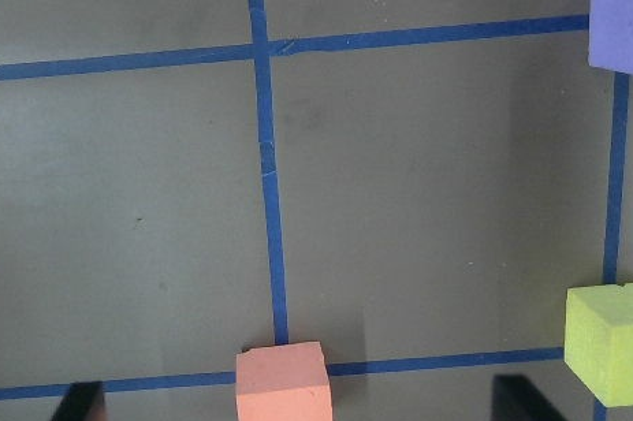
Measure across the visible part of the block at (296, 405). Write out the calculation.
Physical size: about 5.9 cm
Opposite edges: (238, 411), (330, 402)
Size in pixels = sqrt((330 - 238)^2 + (411 - 402)^2) = 92 px
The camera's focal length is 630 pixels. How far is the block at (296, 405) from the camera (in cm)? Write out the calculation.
Distance = focal length * physical size / size in pixels = 630 * 5.9 / 92 = 40.4 cm
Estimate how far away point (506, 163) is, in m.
0.43
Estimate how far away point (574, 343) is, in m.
0.45
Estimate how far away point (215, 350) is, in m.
0.47
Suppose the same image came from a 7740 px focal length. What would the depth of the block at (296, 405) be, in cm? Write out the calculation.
Distance = focal length * physical size / size in pixels = 7740 * 5.9 / 92 = 496.4 cm
